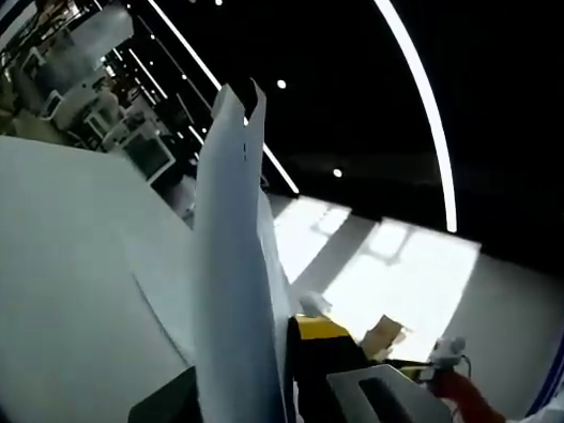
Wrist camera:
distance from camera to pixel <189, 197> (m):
2.25
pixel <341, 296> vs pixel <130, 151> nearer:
pixel <130, 151>
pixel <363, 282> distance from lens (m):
2.78
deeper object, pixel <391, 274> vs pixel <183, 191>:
pixel <391, 274>
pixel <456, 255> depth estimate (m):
2.18
